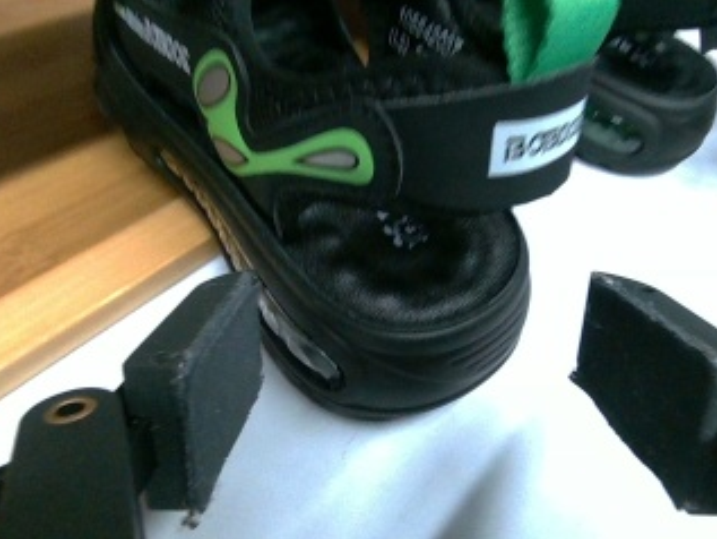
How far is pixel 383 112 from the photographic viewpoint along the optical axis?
0.087 meters

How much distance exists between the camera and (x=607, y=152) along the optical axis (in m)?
0.190

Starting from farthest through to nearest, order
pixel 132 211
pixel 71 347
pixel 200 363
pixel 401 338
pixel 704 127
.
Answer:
pixel 704 127, pixel 132 211, pixel 71 347, pixel 401 338, pixel 200 363

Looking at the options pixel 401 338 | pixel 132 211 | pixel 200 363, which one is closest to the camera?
pixel 200 363

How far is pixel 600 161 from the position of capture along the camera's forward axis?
195 mm

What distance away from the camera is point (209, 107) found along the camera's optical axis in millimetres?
117

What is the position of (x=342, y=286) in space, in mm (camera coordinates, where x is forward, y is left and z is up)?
(114, 3, -4)

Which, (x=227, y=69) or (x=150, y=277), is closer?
(x=227, y=69)

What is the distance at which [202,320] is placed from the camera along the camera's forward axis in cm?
7.6

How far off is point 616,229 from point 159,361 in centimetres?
16.5

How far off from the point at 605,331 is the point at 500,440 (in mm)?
51

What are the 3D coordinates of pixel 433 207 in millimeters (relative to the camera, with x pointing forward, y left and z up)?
(95, -15, 12)

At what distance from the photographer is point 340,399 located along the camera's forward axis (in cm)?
11.9

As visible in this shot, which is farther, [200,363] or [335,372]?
[335,372]

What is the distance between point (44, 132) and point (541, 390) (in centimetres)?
19.0

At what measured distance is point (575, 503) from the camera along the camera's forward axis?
11.6 centimetres

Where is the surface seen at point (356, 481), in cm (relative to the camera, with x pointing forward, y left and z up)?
(11.7, 0.0, -5.0)

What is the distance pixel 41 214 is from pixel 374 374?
0.387ft

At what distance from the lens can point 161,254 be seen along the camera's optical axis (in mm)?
143

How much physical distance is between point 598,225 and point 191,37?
0.145m

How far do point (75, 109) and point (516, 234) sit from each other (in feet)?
0.556

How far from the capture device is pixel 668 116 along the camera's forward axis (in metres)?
0.177

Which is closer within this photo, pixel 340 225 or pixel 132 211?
pixel 340 225
